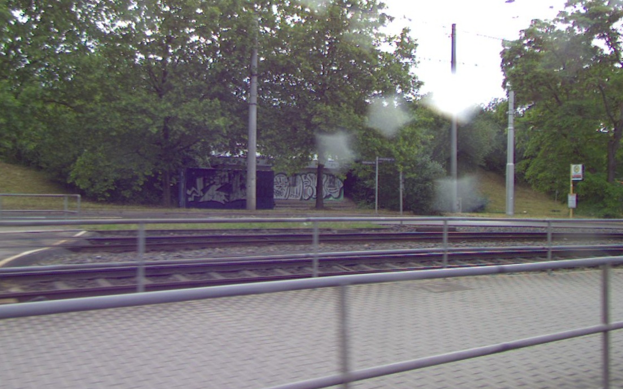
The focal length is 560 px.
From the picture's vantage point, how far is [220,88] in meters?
28.3

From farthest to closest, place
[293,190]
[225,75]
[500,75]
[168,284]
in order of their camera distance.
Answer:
[293,190]
[500,75]
[225,75]
[168,284]

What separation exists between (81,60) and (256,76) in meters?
9.86

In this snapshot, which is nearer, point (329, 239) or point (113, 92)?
point (329, 239)

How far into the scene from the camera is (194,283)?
7841 millimetres

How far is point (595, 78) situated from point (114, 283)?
38933 mm

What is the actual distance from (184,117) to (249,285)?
19385 millimetres

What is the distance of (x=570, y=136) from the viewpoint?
1709 inches

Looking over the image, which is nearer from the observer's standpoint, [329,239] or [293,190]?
[329,239]

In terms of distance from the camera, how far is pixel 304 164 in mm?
49085

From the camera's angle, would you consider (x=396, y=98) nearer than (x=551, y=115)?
Yes

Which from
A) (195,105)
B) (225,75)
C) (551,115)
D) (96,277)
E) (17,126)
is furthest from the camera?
(551,115)

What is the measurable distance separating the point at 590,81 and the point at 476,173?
2194cm

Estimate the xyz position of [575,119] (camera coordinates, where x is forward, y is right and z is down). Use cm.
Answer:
(4069, 1771, -494)

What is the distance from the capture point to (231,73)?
28.6 metres

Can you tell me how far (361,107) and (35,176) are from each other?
24657mm

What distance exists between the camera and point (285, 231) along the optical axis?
54.5 feet

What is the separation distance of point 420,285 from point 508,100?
111 ft

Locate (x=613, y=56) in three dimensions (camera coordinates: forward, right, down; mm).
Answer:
(44720, 22110, -9836)

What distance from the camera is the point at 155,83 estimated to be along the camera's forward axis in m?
33.2

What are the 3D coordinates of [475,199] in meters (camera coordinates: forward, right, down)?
(50.04, 13.83, 0.39)

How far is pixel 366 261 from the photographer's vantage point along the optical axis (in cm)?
1151

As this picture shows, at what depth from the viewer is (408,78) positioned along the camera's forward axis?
37.0 metres
